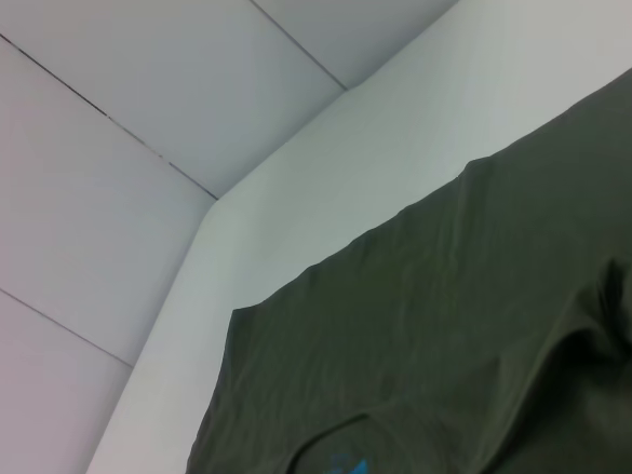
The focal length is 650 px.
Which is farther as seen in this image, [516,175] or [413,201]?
[413,201]

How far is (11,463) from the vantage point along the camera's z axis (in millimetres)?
852

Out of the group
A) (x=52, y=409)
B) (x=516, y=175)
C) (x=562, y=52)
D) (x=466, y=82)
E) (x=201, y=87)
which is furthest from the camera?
(x=201, y=87)

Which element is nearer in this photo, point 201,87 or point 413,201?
point 413,201

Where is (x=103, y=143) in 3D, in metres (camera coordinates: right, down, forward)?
(-0.365, -0.162, 1.136)

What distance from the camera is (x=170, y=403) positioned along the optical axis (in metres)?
0.792

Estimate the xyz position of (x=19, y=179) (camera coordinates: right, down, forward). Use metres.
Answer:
(-0.450, -0.087, 1.013)

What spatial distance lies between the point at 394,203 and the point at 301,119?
1.514 ft

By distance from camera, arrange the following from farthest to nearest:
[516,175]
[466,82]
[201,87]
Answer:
[201,87], [466,82], [516,175]

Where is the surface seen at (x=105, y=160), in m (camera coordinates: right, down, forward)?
(-0.358, -0.131, 1.126)

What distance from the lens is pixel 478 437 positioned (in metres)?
0.381

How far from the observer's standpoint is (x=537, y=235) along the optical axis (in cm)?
44.7

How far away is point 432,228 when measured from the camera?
561 millimetres

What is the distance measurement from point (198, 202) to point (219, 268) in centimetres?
29.1

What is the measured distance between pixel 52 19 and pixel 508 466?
37.95 inches

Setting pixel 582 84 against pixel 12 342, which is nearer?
pixel 582 84

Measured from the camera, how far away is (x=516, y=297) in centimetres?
42.6

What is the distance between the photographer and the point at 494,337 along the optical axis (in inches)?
16.54

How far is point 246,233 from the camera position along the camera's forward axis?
3.176 feet

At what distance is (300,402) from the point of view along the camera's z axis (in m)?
0.557

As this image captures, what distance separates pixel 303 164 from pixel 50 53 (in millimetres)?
466

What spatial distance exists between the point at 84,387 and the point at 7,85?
19.54 inches

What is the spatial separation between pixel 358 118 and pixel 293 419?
472mm
